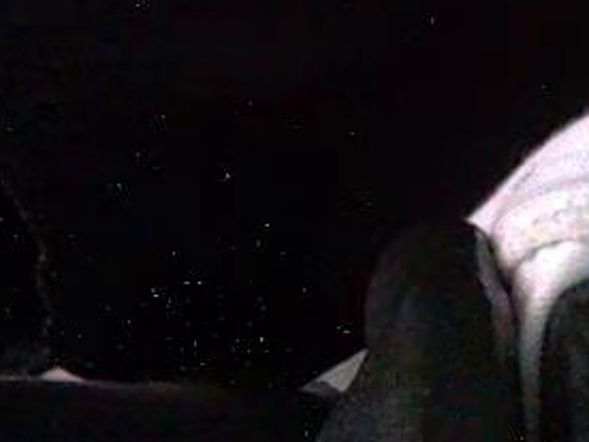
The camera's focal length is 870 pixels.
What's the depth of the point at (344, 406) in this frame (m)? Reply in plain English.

Close to 0.067 m.

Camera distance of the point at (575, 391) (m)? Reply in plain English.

Roughly 0.063 m.

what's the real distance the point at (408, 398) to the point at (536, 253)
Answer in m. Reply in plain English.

roughly 0.021 m

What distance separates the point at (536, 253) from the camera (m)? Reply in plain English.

Looks like 0.075 m.

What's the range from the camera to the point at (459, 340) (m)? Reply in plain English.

0.066 m or so.

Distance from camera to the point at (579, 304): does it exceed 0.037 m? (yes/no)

yes

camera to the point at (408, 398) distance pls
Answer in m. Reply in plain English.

Maybe 0.063 m.

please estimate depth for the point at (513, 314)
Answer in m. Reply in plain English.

Around 0.073 m.

